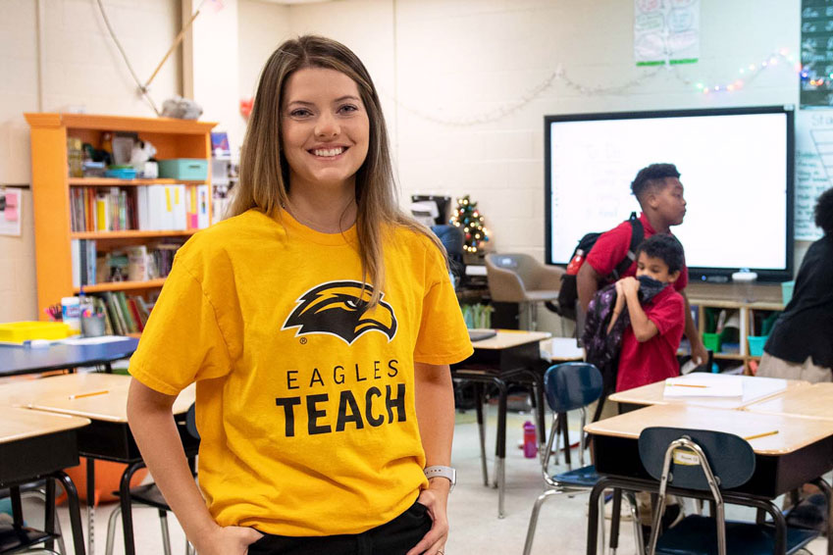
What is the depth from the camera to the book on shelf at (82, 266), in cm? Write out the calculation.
Opposite edges: (83, 239), (83, 286)
Real size across the view ≈ 29.5 cm
Size in the image = 286 - 239 = 47 px
Focal length ≈ 1000 px
Distance from the camera = focal length × real size / size in the image = 1000 × 29.5 / 47 = 627.7 cm
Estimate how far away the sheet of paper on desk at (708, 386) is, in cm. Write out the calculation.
Opposite edges: (665, 384), (743, 385)
Real size across the view ≈ 27.7 cm
Size in the image = √((743 - 665)² + (385 - 384)²) = 78 px
Distance from the camera = focal length × real size / size in the image = 1000 × 27.7 / 78 = 355.1 cm
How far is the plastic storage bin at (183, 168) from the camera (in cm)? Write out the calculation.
Opposite edges: (158, 169), (208, 169)
Real size across the view ≈ 34.9 cm
Size in the image = 208 - 158 = 50 px
Distance from the camera = focal length × real size / size in the image = 1000 × 34.9 / 50 = 698.0 cm
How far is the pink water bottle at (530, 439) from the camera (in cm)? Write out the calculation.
Opposite edges: (530, 421), (530, 458)
Real size across the view ≈ 21.1 cm
Size in the image = 458 - 421 = 37 px
Distance from the camera = focal length × real size / size in the image = 1000 × 21.1 / 37 = 570.3 cm
